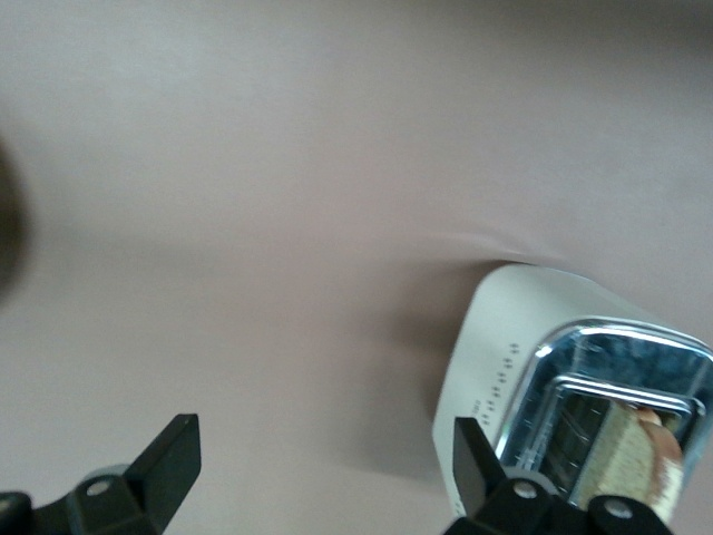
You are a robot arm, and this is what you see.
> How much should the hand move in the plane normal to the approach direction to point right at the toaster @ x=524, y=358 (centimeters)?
Move 13.4 centimeters to the right and 2.4 centimeters down.
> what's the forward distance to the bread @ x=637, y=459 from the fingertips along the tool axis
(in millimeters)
122 millimeters in the pointing direction.
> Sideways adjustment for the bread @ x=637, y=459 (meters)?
Maybe 0.206 meters to the right.
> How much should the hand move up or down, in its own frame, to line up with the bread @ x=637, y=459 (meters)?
The up/down move of the end effector in its own frame that lines it up with the bread @ x=637, y=459 is 0.088 meters down.
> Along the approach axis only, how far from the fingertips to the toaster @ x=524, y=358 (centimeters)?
15.1 centimeters from the fingertips.
